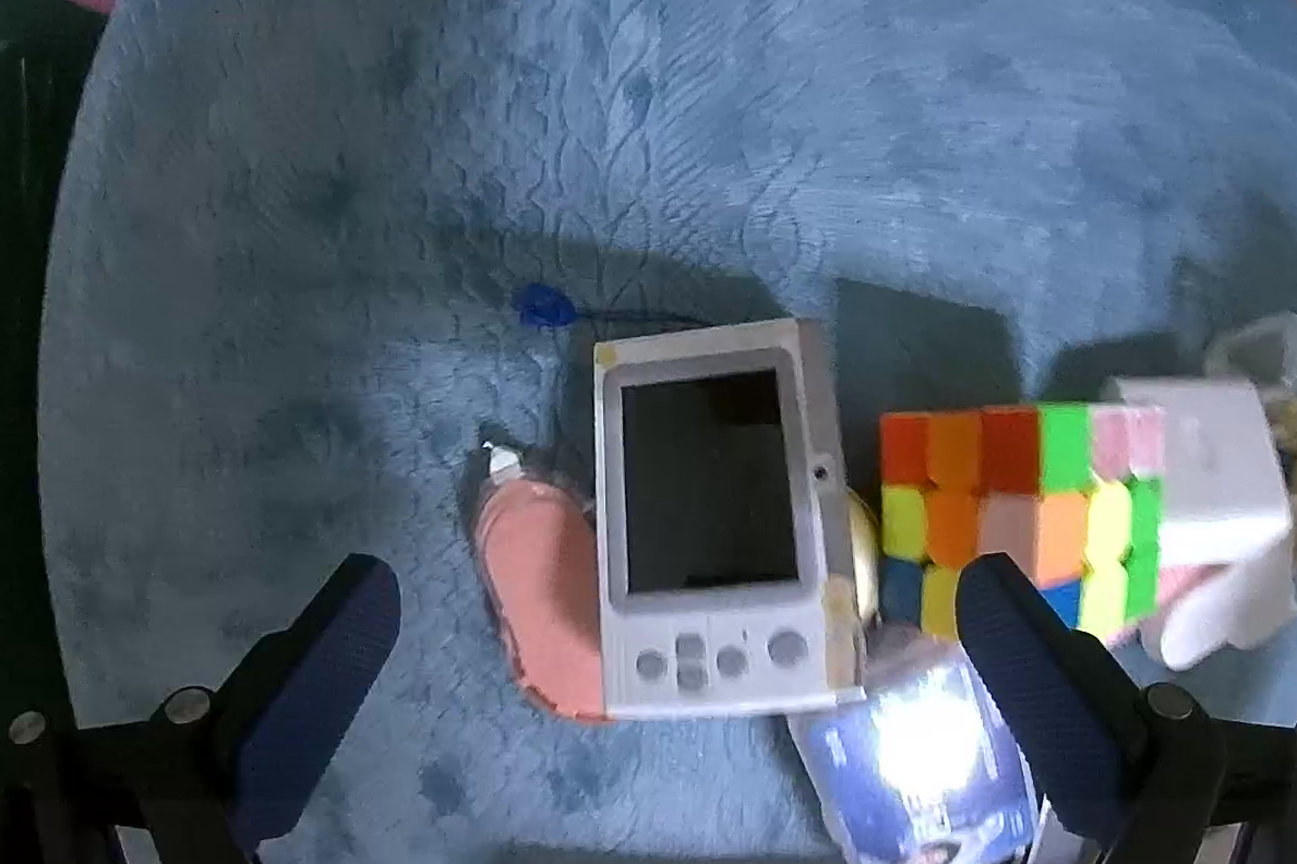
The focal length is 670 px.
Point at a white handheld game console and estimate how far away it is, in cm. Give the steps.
Pixel: (727, 591)
Edges: (598, 525), (848, 513)
Apparent span = √((848 − 598)² + (525 − 513)²) = 250 px
Real span ≈ 5.1 cm
Distance = focal length × real span / apparent span = 670 × 5.1 / 250 = 13.7 cm
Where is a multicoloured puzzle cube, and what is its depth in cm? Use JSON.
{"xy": [1042, 483], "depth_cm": 10.9}
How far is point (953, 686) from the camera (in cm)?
13.7
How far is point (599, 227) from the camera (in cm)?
16.8
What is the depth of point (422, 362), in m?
0.166
